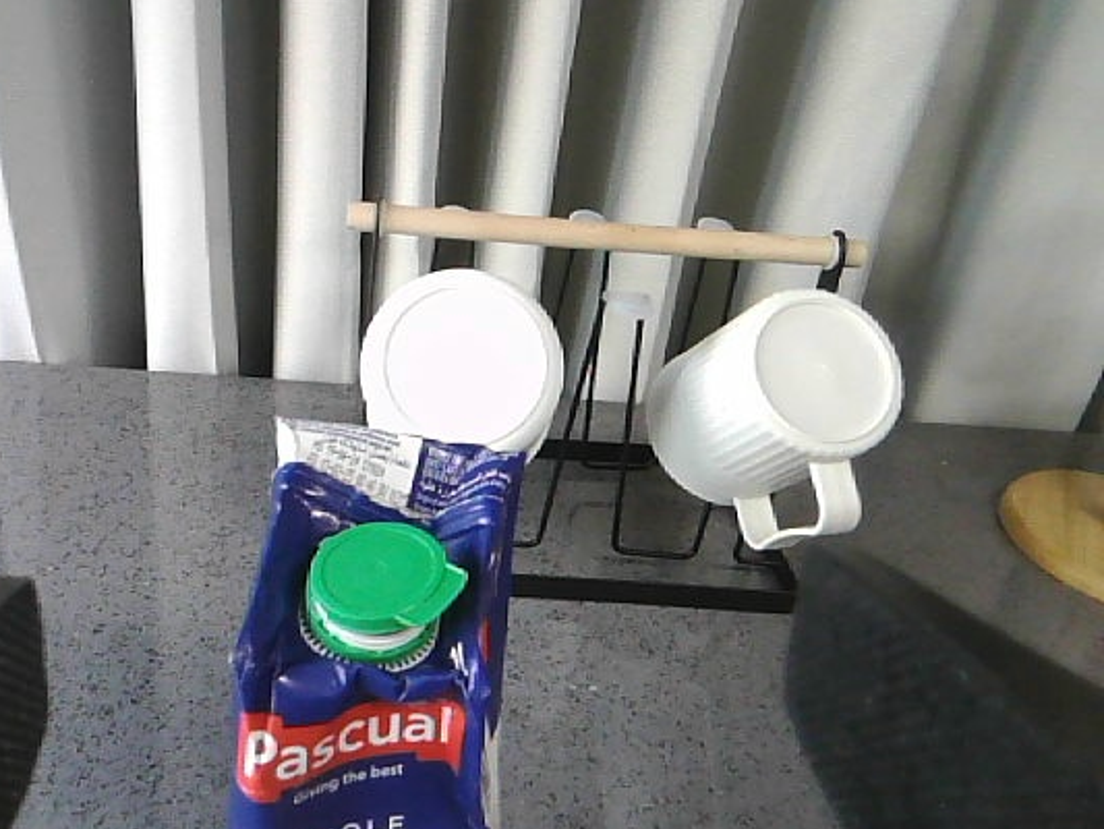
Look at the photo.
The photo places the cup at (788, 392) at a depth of 42.2 centimeters.
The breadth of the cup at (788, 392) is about 11.3 centimeters.
